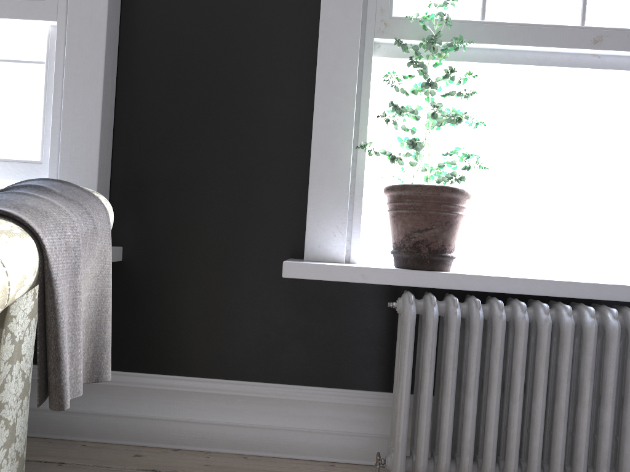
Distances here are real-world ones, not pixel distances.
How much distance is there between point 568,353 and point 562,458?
41 cm

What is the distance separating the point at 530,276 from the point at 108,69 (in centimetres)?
206

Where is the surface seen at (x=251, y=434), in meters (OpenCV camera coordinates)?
(-0.29, 0.86, 2.50)

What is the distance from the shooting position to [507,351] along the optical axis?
222 centimetres

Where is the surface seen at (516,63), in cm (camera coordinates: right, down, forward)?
(89, -81, 240)

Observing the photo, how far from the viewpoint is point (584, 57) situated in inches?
94.1

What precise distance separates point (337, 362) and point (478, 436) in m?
0.68

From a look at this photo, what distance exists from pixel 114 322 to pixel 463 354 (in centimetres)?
158

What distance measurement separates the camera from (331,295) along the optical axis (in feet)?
8.24

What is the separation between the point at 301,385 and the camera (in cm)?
252

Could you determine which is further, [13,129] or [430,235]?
[13,129]

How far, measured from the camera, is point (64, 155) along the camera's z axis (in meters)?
2.41

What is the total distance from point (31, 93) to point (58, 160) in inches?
14.3

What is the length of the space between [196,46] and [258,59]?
0.29m

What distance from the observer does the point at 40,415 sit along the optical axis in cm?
254

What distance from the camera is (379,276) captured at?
2.21 meters

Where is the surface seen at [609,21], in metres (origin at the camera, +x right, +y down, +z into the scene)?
(1.27, -0.98, 2.36)

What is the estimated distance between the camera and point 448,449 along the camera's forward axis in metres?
2.12

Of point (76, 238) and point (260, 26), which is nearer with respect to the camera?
point (76, 238)

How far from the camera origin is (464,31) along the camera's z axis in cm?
236

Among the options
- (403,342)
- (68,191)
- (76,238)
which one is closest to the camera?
(76,238)

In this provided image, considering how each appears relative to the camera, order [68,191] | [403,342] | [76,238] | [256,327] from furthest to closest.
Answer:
1. [256,327]
2. [403,342]
3. [68,191]
4. [76,238]

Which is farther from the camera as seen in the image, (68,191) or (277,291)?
(277,291)
